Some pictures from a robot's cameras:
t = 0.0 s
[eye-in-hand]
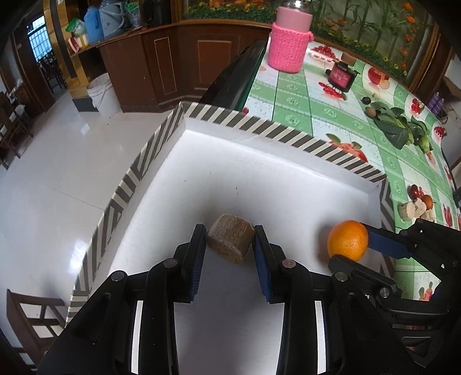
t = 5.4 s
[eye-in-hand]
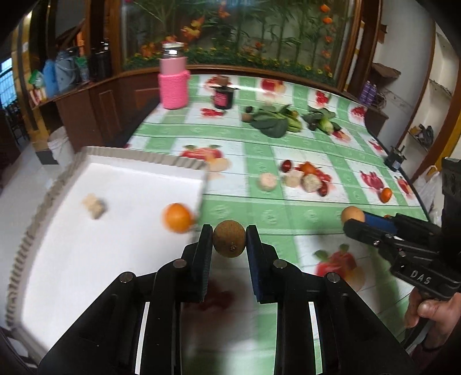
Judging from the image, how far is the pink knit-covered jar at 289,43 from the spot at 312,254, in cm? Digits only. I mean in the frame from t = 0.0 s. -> 35.1
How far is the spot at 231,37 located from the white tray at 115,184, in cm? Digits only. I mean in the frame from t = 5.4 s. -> 129.9
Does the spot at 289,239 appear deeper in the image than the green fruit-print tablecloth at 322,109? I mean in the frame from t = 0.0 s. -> No.
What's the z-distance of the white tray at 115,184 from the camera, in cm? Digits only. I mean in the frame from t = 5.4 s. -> 23.4
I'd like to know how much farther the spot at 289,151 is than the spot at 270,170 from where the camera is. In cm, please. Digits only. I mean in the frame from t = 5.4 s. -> 4.8
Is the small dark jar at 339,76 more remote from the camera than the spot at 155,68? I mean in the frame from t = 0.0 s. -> No.
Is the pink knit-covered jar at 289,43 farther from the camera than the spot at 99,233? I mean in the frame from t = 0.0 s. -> Yes.
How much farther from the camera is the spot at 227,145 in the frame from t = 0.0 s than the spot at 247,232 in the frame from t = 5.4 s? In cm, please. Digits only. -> 5.9
